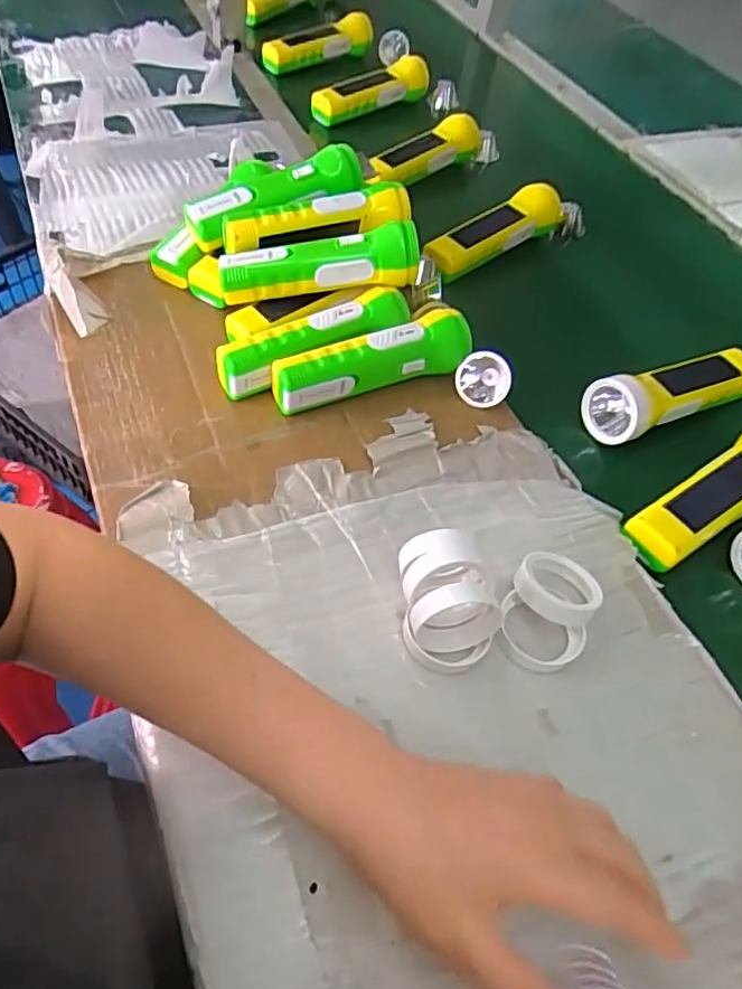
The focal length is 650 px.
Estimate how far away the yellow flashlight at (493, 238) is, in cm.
62.8
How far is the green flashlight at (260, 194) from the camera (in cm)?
56.8
